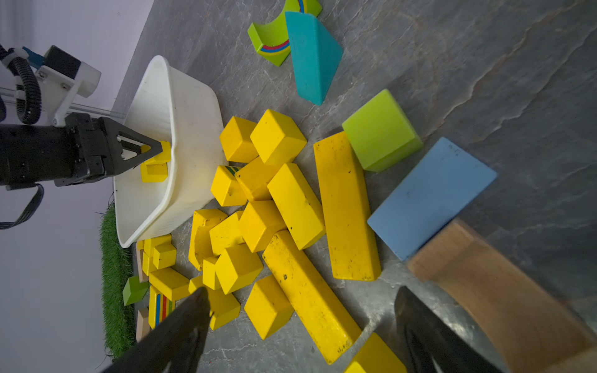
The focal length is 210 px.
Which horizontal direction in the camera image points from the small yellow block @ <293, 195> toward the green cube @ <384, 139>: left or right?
right
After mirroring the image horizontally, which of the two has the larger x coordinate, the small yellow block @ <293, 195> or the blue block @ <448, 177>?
the small yellow block
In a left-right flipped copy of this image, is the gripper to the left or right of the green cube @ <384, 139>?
right
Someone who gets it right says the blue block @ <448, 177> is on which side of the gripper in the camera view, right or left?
right
